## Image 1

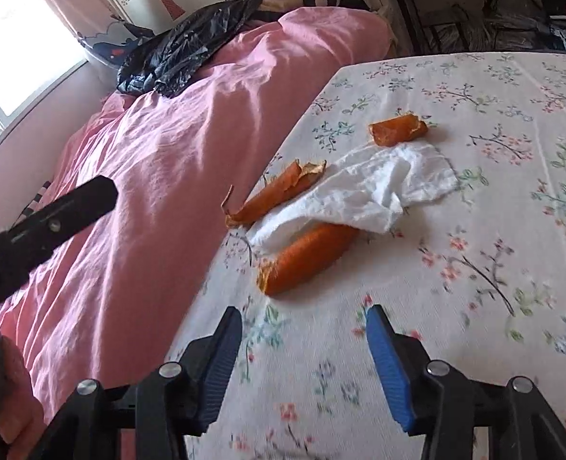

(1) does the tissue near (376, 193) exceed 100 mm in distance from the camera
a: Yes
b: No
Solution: a: Yes
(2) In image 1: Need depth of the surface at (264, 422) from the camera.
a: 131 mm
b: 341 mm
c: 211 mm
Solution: a: 131 mm
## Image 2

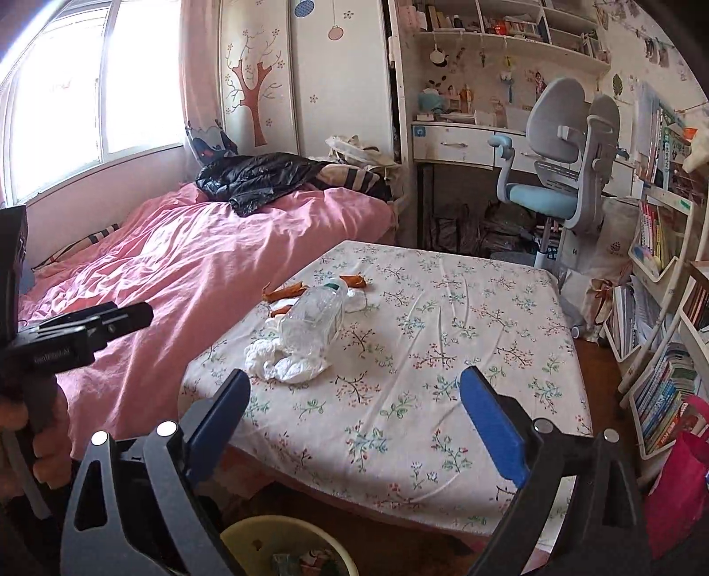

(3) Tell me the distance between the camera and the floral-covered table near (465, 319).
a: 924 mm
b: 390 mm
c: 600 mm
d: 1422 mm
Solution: b: 390 mm
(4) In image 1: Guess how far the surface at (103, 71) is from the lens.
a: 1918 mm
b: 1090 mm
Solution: b: 1090 mm
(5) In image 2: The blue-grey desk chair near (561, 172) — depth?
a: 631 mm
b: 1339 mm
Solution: a: 631 mm
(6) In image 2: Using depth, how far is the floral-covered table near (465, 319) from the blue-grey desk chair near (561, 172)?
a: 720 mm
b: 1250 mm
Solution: a: 720 mm
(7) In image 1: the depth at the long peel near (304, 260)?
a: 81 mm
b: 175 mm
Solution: b: 175 mm
